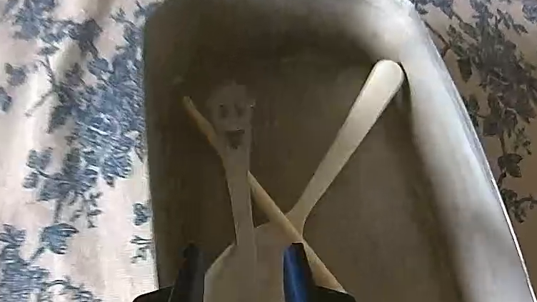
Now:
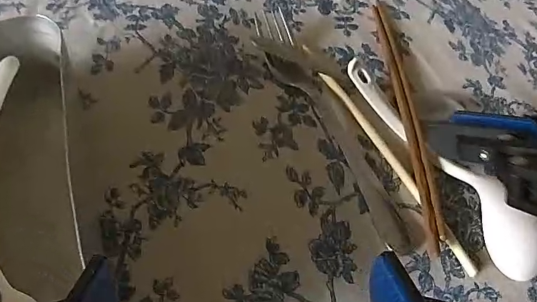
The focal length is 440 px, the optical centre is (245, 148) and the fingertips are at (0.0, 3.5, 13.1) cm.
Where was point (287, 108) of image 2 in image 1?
out of view
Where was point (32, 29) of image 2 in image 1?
out of view
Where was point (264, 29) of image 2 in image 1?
[533, 38]
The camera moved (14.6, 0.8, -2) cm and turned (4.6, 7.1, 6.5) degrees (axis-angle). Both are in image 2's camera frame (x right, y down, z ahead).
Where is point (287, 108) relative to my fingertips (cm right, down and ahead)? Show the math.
In image 1: out of view, so can't triangulate
Depth by eye ≈ 26.4 cm
Right of the camera = (x − centre x) × depth ÷ focal length = (287 − 245) × 26.4 ÷ 440 = 2.5 cm
Down from the camera = (y − centre y) × depth ÷ focal length = (108 − 148) × 26.4 ÷ 440 = -2.4 cm
From the fingertips = (right, down, depth) − fingertips = (2.5, -2.4, 26.4) − (0.0, 3.5, 13.1) = (2.5, -5.9, 13.3) cm
Between the fingers? no
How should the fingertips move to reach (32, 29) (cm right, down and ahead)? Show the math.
In image 1: out of view, so can't triangulate
Depth by eye ≈ 22.6 cm
Right of the camera ≈ -12.3 cm
Down from the camera ≈ -6.8 cm
From the fingertips = (right, down, depth) − fingertips = (-12.3, -6.8, 22.6) − (0.0, 3.5, 13.1) = (-12.3, -10.3, 9.5) cm
Between the fingers? no
